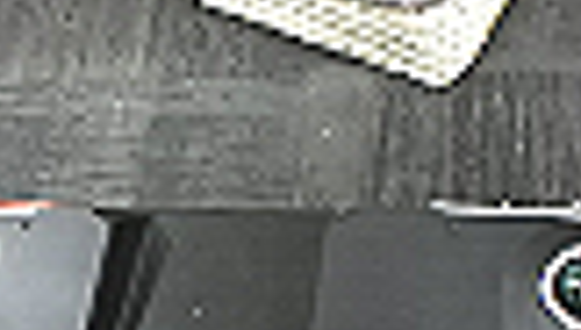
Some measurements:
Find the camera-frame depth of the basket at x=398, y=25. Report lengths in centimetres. Around 64.7 centimetres.
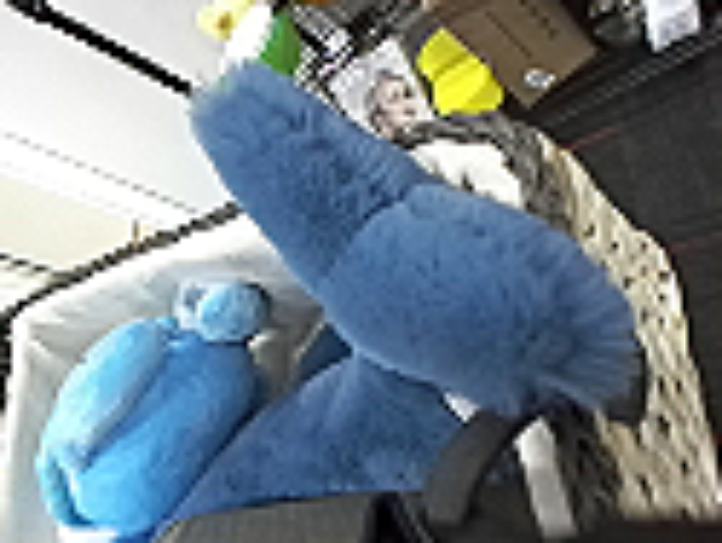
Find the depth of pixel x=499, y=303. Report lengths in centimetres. Around 10.8 centimetres.
